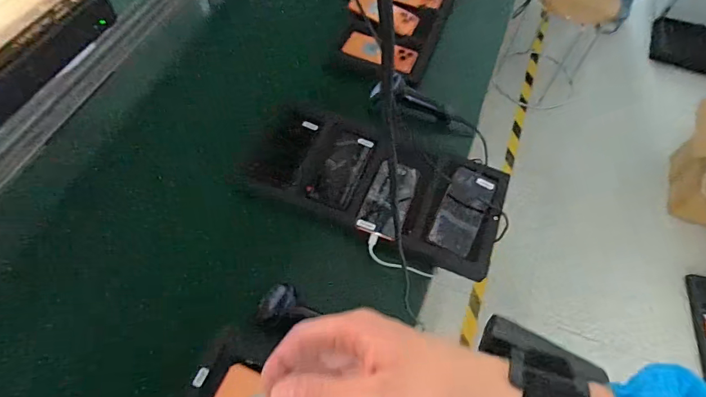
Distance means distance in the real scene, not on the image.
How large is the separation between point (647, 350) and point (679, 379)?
5.222ft

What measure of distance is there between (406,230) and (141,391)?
1.463 ft

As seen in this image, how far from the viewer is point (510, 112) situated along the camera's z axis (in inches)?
73.69

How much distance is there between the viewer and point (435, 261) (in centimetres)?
69.3

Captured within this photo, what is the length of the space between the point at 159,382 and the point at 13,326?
214mm

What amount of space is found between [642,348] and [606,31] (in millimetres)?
1463

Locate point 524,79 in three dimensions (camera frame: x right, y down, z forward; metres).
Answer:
(0.839, -0.581, 1.975)

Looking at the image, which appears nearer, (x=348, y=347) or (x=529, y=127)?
(x=348, y=347)

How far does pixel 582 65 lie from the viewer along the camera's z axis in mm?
1980

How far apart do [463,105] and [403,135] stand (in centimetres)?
15.9

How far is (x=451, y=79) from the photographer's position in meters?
0.885

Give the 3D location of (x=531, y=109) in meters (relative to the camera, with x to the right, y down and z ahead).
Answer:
(0.847, -0.423, 1.919)

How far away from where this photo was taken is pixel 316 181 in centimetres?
75.2

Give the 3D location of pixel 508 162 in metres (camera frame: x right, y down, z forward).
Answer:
(0.682, -0.157, 1.775)

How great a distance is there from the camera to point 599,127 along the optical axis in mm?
1881

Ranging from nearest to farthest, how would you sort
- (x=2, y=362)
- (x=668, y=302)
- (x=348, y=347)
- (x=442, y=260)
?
(x=348, y=347) < (x=2, y=362) < (x=442, y=260) < (x=668, y=302)

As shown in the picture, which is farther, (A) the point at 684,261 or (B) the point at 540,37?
(B) the point at 540,37

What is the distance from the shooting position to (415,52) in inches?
35.81

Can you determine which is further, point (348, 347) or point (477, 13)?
point (477, 13)

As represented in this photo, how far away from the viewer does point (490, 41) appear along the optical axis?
965mm

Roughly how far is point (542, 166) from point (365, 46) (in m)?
1.257

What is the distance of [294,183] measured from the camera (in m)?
0.742

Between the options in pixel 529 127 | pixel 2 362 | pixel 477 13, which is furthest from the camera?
pixel 529 127
